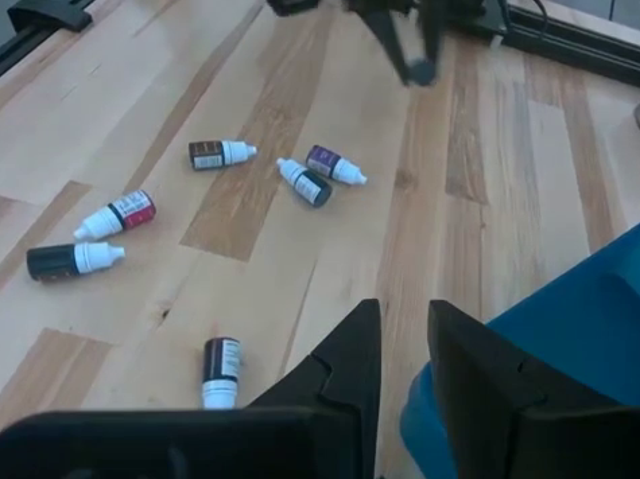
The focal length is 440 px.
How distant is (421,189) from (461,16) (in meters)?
0.285

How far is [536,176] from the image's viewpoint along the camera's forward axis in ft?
1.285

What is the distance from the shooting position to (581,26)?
1.892ft

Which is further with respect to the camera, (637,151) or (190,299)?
(637,151)

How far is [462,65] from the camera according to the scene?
48.4cm

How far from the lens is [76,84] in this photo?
0.371 metres

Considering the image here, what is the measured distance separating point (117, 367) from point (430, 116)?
33.6 cm

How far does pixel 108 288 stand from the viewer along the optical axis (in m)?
0.272

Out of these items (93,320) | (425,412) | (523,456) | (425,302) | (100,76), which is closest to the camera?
(523,456)

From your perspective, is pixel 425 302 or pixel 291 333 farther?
pixel 425 302

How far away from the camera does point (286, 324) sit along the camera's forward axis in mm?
274

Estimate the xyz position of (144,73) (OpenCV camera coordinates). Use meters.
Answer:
(-0.149, -0.143, 0.391)

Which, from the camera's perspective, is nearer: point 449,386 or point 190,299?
point 449,386

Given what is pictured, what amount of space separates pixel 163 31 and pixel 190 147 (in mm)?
176

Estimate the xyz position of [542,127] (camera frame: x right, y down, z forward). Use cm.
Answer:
(23.4, -11.9, 44.0)

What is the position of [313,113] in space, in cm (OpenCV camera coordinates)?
(-0.5, -11.3, 39.5)

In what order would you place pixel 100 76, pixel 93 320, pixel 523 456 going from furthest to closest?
pixel 100 76 > pixel 93 320 > pixel 523 456

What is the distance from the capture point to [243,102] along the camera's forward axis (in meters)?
0.389

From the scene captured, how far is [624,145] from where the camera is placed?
0.444 meters

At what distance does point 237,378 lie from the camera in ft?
0.824

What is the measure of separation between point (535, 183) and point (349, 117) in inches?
7.15

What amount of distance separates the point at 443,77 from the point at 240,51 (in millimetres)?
213

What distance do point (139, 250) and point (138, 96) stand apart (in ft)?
0.506
